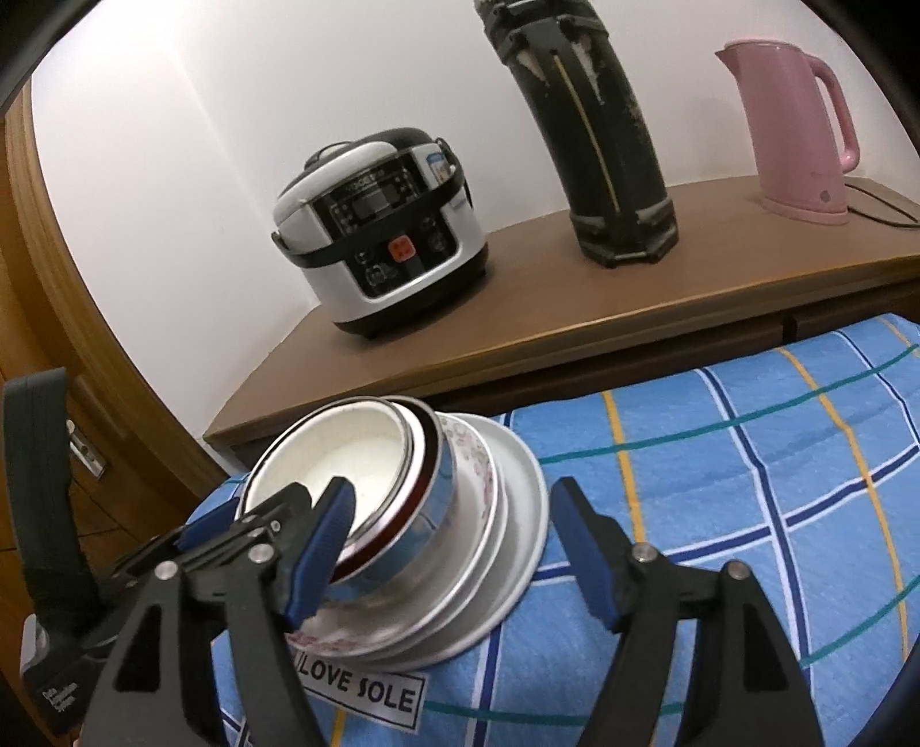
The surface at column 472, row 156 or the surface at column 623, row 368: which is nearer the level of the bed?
the surface at column 623, row 368
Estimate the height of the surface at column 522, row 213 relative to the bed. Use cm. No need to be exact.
5 cm
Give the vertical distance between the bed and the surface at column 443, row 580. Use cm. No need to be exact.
4 cm
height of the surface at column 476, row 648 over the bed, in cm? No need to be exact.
0 cm
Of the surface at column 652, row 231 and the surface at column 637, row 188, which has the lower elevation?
the surface at column 652, row 231
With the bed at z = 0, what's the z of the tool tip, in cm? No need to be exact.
8 cm
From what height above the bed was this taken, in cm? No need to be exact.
18 cm
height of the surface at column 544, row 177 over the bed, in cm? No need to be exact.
10 cm
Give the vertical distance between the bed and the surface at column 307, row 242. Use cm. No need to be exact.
17 cm
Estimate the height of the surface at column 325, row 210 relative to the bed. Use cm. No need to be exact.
19 cm
